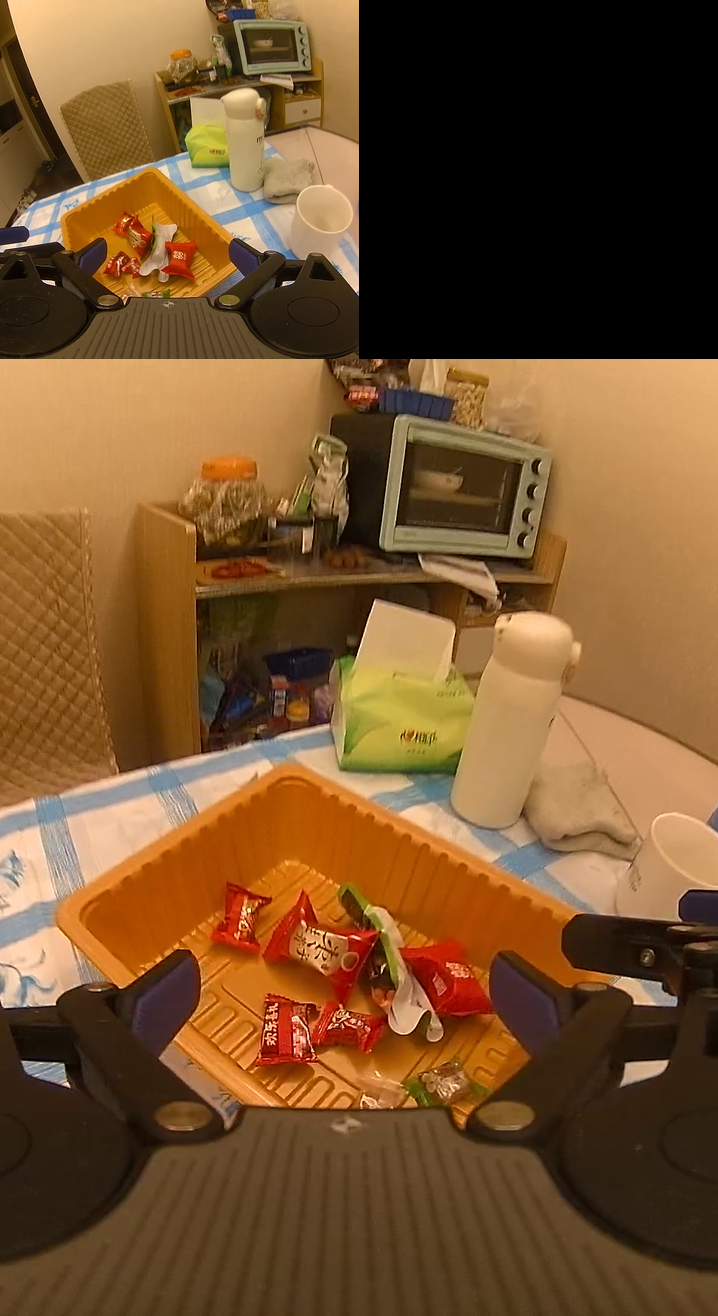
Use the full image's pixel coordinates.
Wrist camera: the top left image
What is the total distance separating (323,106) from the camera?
3.129ft

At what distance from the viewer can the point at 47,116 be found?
102.72 inches

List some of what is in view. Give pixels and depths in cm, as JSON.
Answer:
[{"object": "grey cloth", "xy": [287, 179], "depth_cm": 35.8}, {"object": "green-and-white sachet", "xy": [160, 243], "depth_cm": 31.2}, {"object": "orange plastic tray", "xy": [80, 218], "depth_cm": 36.8}, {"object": "white mug", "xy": [320, 218], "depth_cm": 25.3}, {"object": "white flask", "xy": [246, 144], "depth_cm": 33.3}, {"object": "green tissue pack", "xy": [207, 149], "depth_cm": 45.5}]

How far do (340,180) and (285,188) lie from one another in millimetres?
168

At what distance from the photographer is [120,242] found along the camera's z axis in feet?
1.193

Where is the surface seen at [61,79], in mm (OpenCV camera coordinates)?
(-734, -647, 1047)

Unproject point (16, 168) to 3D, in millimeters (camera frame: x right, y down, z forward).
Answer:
(-2110, -184, 2065)

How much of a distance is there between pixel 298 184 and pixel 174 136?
0.738m

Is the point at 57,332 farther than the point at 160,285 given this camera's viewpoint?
No

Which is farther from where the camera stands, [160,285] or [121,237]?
[121,237]

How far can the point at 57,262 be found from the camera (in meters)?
0.073

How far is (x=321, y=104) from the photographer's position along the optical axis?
0.950 meters

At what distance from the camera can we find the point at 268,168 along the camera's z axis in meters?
0.393

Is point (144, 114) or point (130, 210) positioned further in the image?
point (144, 114)

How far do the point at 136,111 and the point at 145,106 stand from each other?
22.1 cm

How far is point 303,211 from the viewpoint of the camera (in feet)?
0.832

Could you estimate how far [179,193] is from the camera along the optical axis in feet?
1.106

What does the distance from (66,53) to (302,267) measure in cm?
142.3
